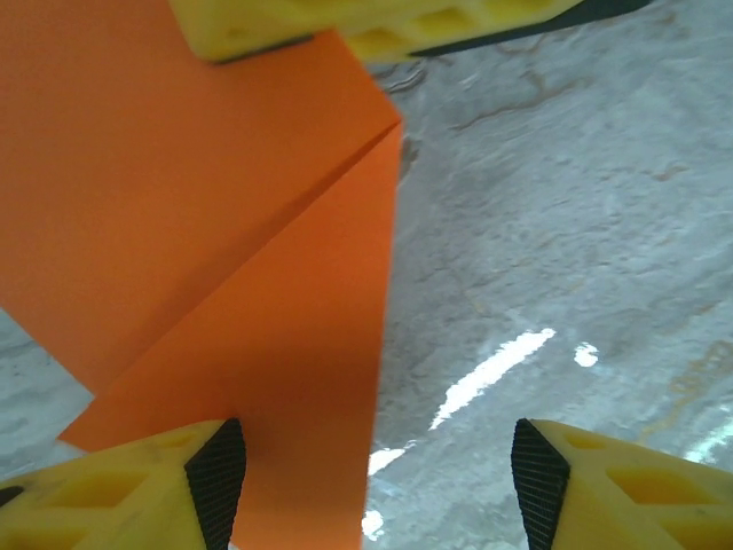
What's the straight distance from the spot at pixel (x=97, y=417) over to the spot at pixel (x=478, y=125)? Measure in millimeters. 128mm
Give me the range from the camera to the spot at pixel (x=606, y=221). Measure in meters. 0.141m
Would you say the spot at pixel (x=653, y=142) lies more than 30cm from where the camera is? no
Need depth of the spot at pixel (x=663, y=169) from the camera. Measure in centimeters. 14.4cm
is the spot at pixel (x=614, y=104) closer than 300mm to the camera yes
